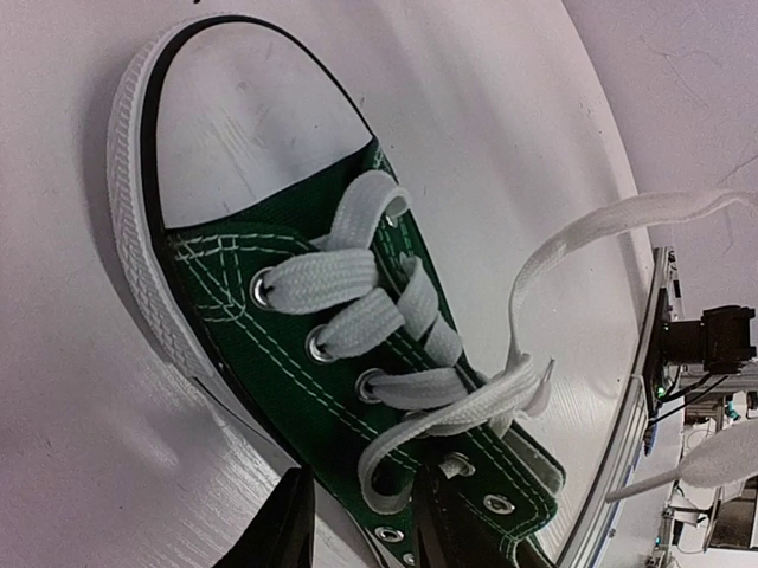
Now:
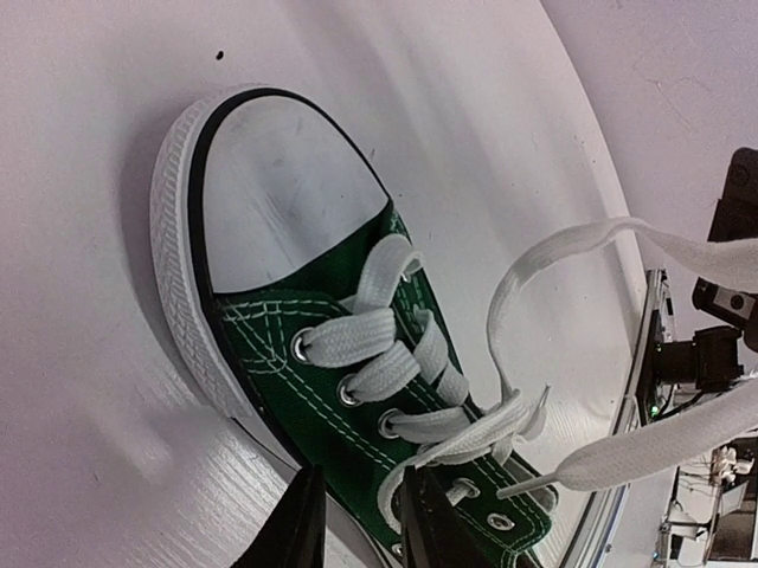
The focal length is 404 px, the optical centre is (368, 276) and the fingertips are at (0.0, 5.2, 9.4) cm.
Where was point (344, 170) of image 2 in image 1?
[319, 101]
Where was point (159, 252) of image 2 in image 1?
[112, 189]
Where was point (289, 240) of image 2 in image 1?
[251, 169]
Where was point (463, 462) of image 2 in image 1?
[456, 433]
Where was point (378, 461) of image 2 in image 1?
[356, 430]
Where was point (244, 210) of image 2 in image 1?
[200, 134]
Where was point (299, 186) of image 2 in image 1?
[265, 112]
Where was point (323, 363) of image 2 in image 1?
[287, 309]
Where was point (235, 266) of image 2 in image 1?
[187, 197]
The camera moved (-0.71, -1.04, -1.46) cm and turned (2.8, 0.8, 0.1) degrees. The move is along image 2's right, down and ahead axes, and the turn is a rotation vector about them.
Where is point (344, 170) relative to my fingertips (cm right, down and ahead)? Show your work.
Same point in image 1: (319, 101)
Lens distortion: too large to triangulate
Depth by eye ≈ 11.7 cm
Right of the camera = (x − centre x) × depth / focal length = (344 − 368) × 11.7 / 404 = -0.7 cm
Down from the camera = (y − centre y) × depth / focal length = (170 − 276) × 11.7 / 404 = -3.1 cm
From the fingertips = (right, down, depth) − fingertips = (-0.7, -3.1, 11.7) − (0.0, 5.2, 9.4) = (-0.7, -8.3, 2.3) cm
Between the fingers? no
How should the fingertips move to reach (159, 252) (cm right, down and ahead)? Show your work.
Same point in image 1: (112, 189)
Lens distortion: too large to triangulate
Depth by eye ≈ 9.6 cm
Right of the camera ≈ -5.5 cm
Down from the camera ≈ -0.6 cm
From the fingertips = (right, down, depth) − fingertips = (-5.5, -0.6, 9.6) − (0.0, 5.2, 9.4) = (-5.5, -5.8, 0.2) cm
Between the fingers? no
